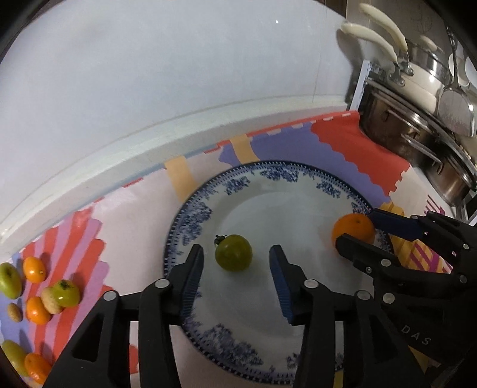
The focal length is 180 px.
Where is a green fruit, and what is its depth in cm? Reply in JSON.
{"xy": [234, 252], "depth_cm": 12.6}
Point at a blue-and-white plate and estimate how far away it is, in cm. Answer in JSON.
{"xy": [268, 191], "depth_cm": 18.5}
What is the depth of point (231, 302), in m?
0.118
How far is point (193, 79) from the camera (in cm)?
15.9
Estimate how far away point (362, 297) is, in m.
0.061
